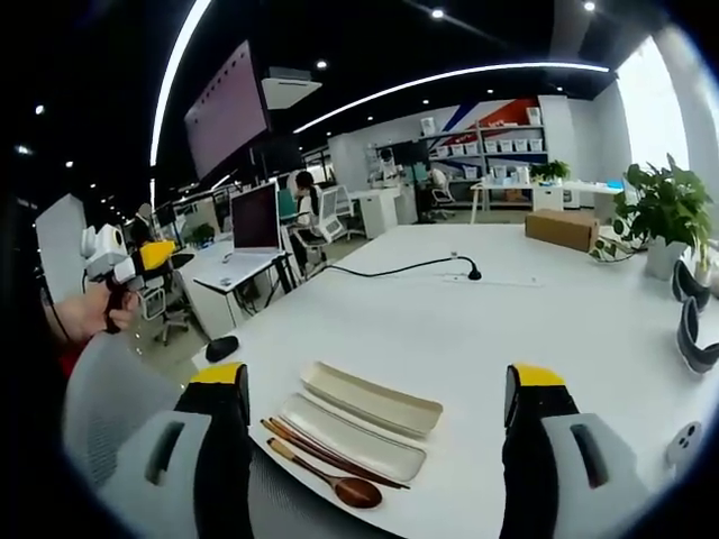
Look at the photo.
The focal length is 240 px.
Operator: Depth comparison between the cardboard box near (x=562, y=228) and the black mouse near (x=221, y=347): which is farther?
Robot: Probably the cardboard box.
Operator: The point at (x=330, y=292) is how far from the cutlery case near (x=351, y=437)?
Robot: Around 48.8 centimeters.
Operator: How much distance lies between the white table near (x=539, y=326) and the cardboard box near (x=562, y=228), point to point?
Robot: It's about 54.3 centimeters.
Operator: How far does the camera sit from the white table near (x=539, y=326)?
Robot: It's about 37.6 centimeters away.
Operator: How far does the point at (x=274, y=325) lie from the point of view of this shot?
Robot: The point at (x=274, y=325) sits about 58.6 centimeters away.
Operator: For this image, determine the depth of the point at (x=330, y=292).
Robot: 71.6 centimeters from the camera.
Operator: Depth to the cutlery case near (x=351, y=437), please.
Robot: Maybe 26.2 centimeters.
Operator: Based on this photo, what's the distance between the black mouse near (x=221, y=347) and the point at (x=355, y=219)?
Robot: Roughly 443.0 centimeters in a straight line.
